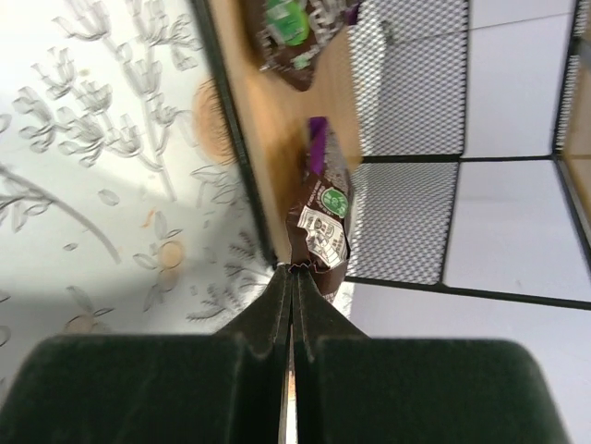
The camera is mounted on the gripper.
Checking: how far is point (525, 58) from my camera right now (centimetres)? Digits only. 39.3
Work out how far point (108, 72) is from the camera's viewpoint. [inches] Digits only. 4.5
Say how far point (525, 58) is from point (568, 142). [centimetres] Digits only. 20.8
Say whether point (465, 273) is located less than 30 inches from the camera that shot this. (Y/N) Y.
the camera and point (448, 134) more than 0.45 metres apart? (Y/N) N.
